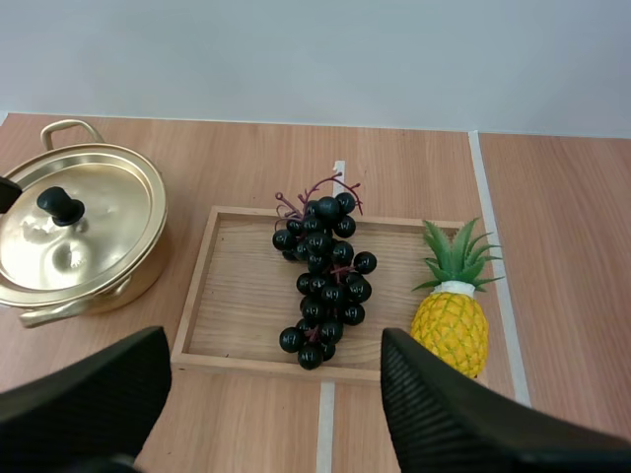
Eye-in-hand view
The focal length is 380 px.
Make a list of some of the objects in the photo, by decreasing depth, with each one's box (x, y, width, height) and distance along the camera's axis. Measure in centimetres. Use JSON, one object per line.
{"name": "wooden tray", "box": [172, 207, 260, 175], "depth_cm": 36.4}
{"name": "gold metal pot", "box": [0, 120, 171, 207], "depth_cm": 32.3}
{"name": "black grape bunch", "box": [272, 173, 105, 197], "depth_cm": 31.8}
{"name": "yellow toy pineapple", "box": [411, 219, 89, 158], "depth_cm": 28.8}

